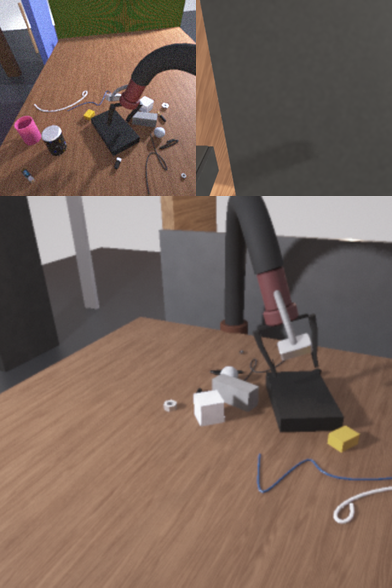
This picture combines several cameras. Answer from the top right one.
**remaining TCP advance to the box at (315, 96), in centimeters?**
4.2 centimeters

